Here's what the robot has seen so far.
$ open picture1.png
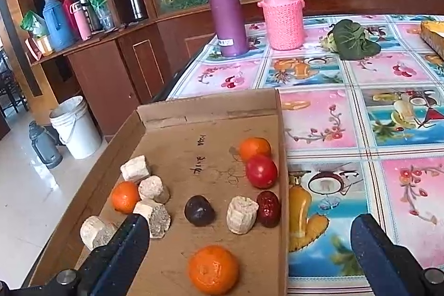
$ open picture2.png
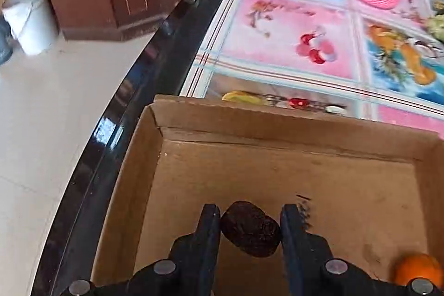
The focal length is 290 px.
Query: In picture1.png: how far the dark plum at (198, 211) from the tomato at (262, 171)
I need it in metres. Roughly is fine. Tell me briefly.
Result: The distance is about 0.07 m.
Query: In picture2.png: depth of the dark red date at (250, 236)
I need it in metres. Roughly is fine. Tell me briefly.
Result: Depth: 0.12 m.
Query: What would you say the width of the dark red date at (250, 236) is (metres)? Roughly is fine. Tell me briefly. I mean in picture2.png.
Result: roughly 0.03 m
